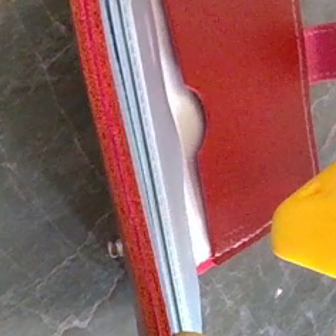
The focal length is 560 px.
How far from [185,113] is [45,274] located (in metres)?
0.060

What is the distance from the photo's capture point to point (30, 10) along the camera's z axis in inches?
5.22

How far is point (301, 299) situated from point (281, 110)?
0.294 feet

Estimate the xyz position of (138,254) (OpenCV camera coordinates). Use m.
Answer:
(-0.005, 0.015, 0.096)

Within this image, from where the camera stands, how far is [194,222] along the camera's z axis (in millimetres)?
173

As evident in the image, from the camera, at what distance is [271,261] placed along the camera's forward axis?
21.5 cm

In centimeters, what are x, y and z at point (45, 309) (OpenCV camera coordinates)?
(-3.3, 3.8, 14.9)

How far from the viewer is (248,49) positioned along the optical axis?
17.2 cm

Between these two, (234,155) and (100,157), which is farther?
(234,155)

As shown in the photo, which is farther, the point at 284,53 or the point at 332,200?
the point at 284,53

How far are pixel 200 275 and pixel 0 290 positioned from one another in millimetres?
68

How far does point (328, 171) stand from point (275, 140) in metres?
0.029

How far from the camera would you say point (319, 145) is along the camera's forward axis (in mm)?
225

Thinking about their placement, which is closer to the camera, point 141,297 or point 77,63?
point 141,297

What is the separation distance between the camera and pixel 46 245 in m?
0.146

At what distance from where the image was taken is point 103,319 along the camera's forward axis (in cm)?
16.3

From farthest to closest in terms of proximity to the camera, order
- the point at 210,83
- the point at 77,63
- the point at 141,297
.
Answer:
the point at 210,83, the point at 77,63, the point at 141,297

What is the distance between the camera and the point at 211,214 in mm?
178

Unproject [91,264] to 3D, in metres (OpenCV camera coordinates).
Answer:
(-0.021, 0.027, 0.157)

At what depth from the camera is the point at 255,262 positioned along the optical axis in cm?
20.8

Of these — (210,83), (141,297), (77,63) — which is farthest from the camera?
(210,83)

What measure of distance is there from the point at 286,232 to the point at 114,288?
0.171 feet
